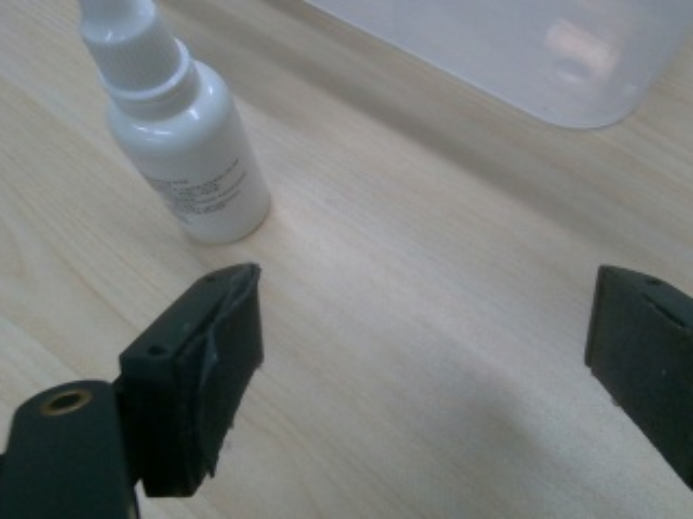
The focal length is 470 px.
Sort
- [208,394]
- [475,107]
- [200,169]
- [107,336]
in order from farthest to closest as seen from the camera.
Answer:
[475,107] > [107,336] > [200,169] > [208,394]

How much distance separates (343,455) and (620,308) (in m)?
0.080

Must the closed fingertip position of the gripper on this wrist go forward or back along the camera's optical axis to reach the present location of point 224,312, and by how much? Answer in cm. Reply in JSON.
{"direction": "back", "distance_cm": 3.2}

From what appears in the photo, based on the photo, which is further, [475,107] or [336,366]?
[475,107]

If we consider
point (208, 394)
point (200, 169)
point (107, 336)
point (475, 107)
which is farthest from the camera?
point (475, 107)

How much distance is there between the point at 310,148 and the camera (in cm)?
17.0

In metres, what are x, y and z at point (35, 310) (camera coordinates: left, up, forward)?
(0.095, -0.016, 0.151)

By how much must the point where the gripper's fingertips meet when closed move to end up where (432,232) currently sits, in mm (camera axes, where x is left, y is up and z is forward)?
(-11, 15, 41)

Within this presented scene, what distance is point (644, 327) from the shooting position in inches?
3.00

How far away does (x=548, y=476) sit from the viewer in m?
0.120

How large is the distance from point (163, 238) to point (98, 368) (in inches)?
1.73

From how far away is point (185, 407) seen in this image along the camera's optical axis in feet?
0.216

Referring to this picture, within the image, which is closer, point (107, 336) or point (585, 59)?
point (107, 336)

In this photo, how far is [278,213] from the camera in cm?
16.0

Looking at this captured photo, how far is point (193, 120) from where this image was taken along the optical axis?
11.2cm

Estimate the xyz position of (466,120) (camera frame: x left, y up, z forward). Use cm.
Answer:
(-4.5, 5.2, 17.1)

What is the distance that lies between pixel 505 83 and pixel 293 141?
0.277 feet

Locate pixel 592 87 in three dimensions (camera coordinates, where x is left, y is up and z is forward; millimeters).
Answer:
(-94, 66, 173)

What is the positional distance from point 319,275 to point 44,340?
0.276 feet

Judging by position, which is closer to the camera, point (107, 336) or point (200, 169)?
point (200, 169)

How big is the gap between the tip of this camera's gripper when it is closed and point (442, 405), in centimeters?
4.0

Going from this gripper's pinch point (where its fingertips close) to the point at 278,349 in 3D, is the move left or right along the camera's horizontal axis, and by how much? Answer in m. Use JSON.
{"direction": "left", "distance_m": 0.037}

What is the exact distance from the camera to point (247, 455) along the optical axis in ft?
0.422

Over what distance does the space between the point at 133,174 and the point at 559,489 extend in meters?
0.167

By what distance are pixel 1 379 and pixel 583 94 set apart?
216 millimetres

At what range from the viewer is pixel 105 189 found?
169mm

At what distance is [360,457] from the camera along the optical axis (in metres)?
0.126
